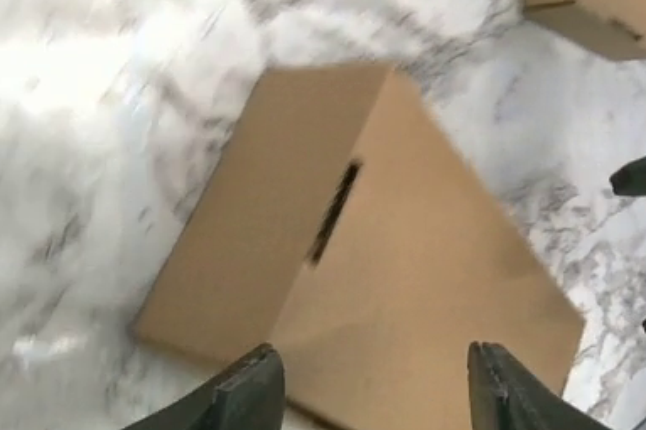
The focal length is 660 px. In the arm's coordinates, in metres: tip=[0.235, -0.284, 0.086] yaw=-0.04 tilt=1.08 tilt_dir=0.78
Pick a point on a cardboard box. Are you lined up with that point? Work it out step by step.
Cardboard box: pixel (343, 241)
Going straight down, the gripper lands at: (303, 340)
Offset right in the image ~ 0.015 m
Offset up in the image ~ 0.024 m
Image right, in the arm's axes = (cos(yaw), sin(yaw)) = (cos(-0.04), sin(-0.04)) = (0.999, -0.040)
Image up, in the arm's axes = (-sin(yaw), cos(yaw)) = (0.040, 0.999)
Move = offset right * image right + offset up * image up = 0.015 * (0.999, -0.040) + 0.024 * (0.040, 0.999) = (0.016, 0.023) m
Goal = tip + move = (0.235, -0.284) + (0.016, 0.023) = (0.251, -0.261) m
Length of the move = sqrt(0.016**2 + 0.023**2) = 0.028 m
Lined up (within 0.02 m)? 0.028 >= 0.02, so no
